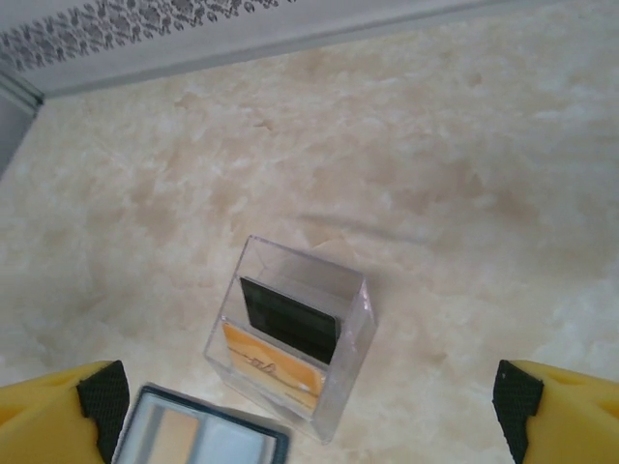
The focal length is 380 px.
viewer distance to the point at <194, 187>: 17.5 in.
additional distance the point at <487, 298> beyond the point at <601, 443>: 8.5 in.
the point at <210, 96> range from camera: 19.9 in.
the point at <194, 187> distance from the point at <281, 365>: 10.1 in.
the point at <281, 365> camera range: 10.7 in.
the point at <591, 389> vs the point at <339, 101> farther: The point at <339, 101>.
range the point at <210, 96> to the point at <487, 298>: 16.5 in.
